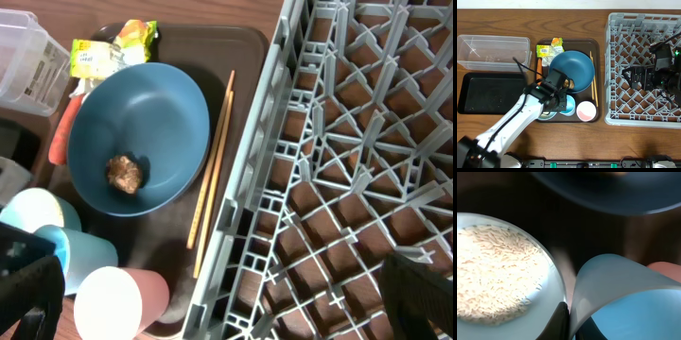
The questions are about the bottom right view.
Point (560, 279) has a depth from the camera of 146 millimeters.
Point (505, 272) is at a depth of 133 millimeters.
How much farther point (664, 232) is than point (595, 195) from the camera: 47 millimeters.
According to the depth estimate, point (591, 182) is 128 millimeters from the camera.
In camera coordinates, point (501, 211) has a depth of 129 millimeters.
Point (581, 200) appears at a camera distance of 95 millimeters.
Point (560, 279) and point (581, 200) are 78 millimeters apart.
